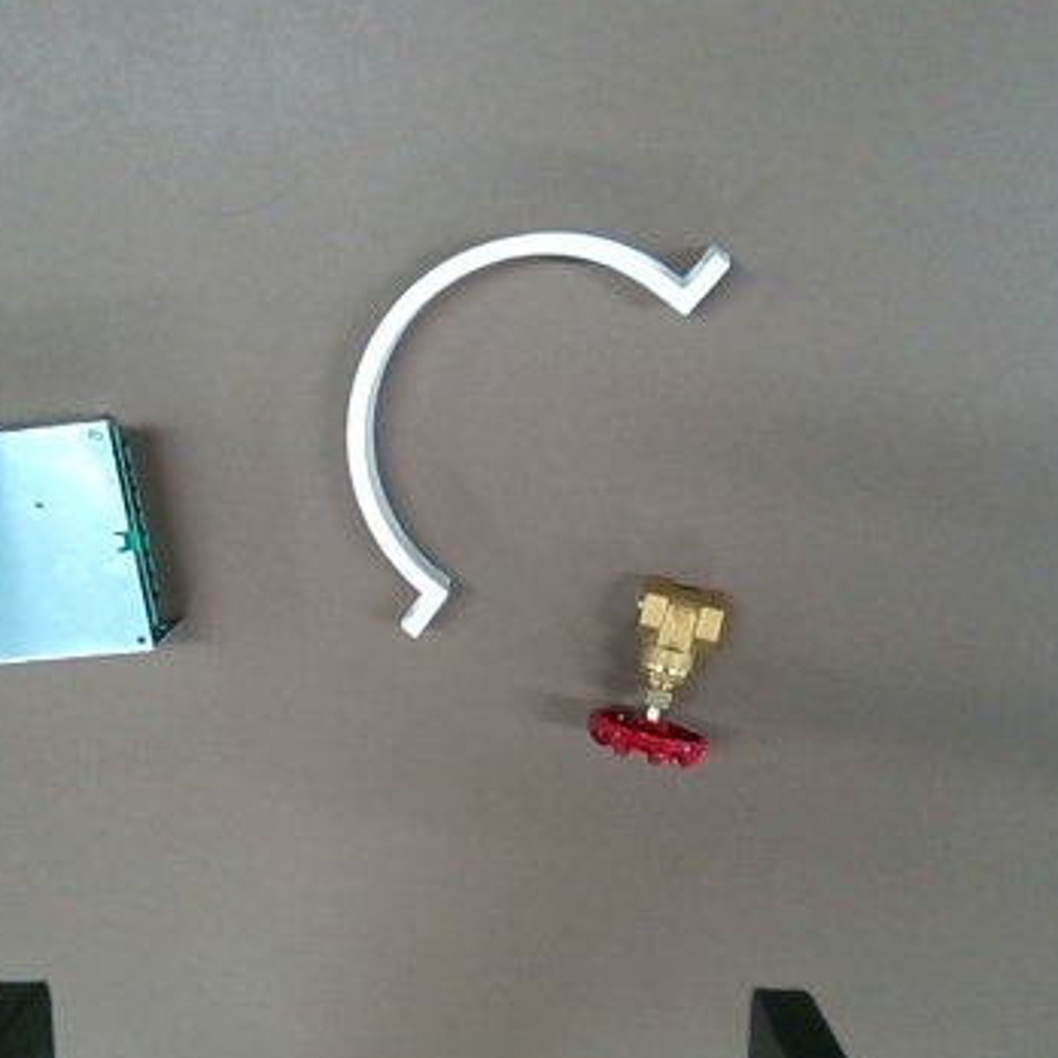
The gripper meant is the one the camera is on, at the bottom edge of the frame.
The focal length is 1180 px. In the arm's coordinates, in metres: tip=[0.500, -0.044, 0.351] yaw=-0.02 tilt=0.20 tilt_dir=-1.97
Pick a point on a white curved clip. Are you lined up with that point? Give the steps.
White curved clip: at (679, 290)
Where the gripper would land: (510, 525)
Error right in the image ≈ 0.066 m
Error up in the image ≈ 0.097 m
Image right, in the arm's axes = (cos(yaw), sin(yaw)) = (cos(-0.02), sin(-0.02)) = (1.000, -0.020)
Image up, in the arm's axes = (-sin(yaw), cos(yaw)) = (0.020, 1.000)
Move = error right × image right + error up × image up = 0.066 × (1.000, -0.020) + 0.097 × (0.020, 1.000) = (0.068, 0.096) m
New position = tip + move = (0.500, -0.044) + (0.068, 0.096) = (0.568, 0.052) m
Distance to move = √(0.068² + 0.096²) = 0.118 m
Lined up (within 0.02 m)? 0.118 ≥ 0.02, so no
